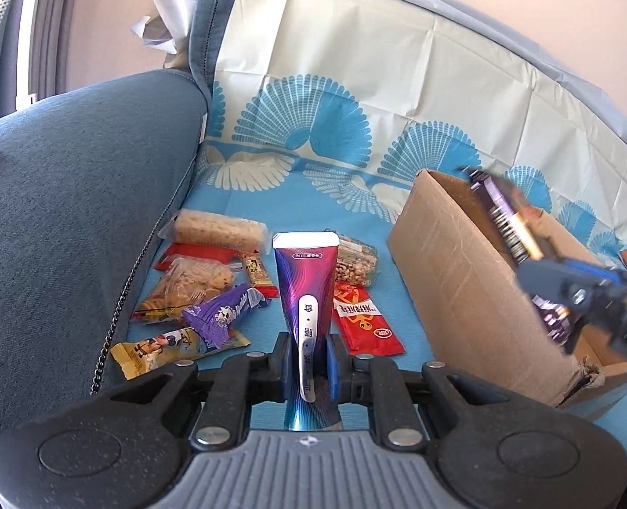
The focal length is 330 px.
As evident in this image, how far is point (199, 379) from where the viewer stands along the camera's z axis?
8.8 cm

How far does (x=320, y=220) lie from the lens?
486 mm

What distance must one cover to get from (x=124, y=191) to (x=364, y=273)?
0.861 ft

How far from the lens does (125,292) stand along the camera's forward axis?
0.776 ft

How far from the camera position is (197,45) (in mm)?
476

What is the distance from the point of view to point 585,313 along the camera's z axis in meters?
0.107

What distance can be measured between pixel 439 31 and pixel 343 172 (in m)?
0.390

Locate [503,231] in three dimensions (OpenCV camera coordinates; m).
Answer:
(0.098, -0.013, 0.148)

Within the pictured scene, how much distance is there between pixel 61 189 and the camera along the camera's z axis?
148 millimetres

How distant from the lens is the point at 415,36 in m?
0.540

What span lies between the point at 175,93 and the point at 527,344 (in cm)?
50.9

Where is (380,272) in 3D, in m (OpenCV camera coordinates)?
(0.088, 0.024, 0.423)

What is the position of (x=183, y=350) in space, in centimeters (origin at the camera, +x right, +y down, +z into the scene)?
(-9.6, 7.1, 22.1)

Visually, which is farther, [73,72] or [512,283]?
[73,72]

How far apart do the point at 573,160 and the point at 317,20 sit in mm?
801

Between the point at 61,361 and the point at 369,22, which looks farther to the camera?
the point at 369,22

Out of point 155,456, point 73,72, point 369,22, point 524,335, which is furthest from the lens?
point 73,72

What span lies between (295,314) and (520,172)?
2.627ft

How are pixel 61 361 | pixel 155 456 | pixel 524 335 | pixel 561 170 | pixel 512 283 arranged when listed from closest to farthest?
1. pixel 155 456
2. pixel 61 361
3. pixel 524 335
4. pixel 512 283
5. pixel 561 170

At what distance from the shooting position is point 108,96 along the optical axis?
261mm

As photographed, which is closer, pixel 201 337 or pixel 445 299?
pixel 201 337

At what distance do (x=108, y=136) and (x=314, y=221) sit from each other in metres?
0.316

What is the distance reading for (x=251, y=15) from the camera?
1.566 ft
